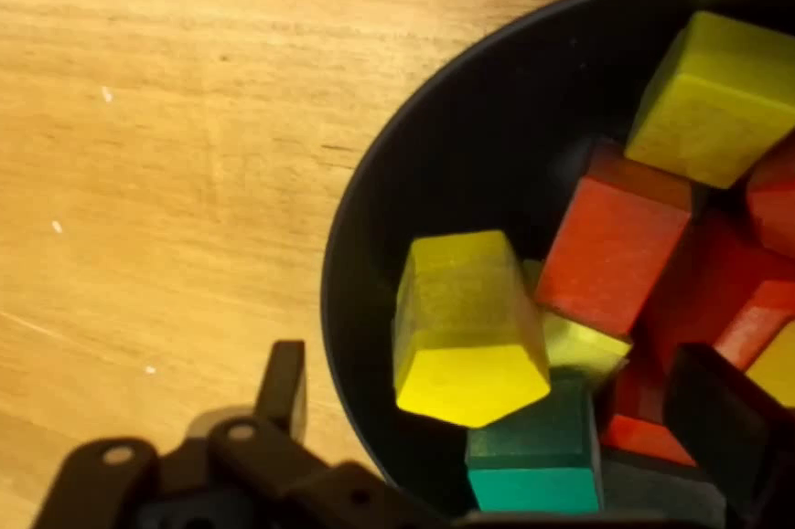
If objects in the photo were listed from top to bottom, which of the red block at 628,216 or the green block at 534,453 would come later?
the green block
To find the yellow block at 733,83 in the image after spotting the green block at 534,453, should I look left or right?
right
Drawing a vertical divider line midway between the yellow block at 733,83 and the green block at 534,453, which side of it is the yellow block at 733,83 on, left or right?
right
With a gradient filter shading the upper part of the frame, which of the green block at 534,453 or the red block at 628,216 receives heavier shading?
the red block
